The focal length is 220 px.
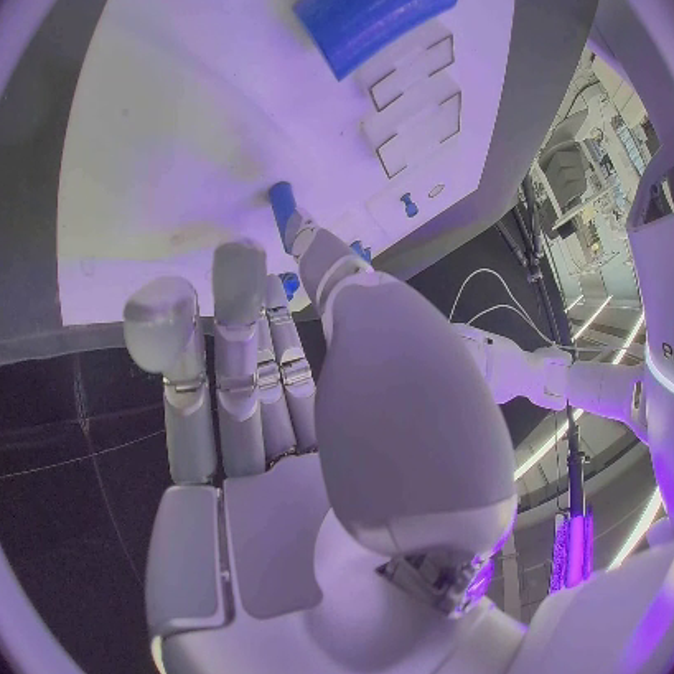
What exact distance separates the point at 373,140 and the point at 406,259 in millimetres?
408

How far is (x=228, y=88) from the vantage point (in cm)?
6.9

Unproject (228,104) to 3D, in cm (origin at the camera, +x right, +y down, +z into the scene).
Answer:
(-5.3, -8.9, 7.6)

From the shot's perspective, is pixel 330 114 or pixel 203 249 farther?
pixel 203 249

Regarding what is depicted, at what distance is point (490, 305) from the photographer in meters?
0.656

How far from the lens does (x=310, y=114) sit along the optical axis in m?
0.102

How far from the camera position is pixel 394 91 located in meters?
0.097

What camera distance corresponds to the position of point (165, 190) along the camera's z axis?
0.308ft

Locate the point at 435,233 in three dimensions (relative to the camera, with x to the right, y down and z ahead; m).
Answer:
(0.206, -0.171, 0.415)

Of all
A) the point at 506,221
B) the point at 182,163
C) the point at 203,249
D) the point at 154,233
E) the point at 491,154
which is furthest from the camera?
the point at 506,221

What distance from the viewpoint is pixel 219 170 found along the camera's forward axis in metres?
0.106

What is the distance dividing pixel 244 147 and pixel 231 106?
0.080ft

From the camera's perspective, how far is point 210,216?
0.425 feet

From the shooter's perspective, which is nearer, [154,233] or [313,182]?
[154,233]

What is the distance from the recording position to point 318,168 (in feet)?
0.476

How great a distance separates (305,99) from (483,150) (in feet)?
0.787

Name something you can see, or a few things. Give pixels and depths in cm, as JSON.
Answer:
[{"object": "small blue peg", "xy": [280, 213], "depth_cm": 12.9}]
